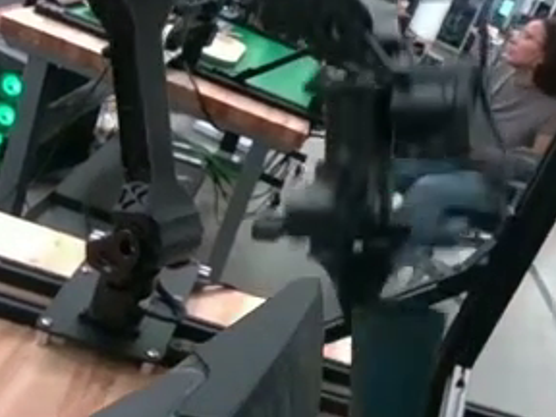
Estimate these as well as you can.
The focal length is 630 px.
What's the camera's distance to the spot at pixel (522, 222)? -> 0.60 m
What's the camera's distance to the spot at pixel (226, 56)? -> 1.74 m
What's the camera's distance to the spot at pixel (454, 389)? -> 0.67 m
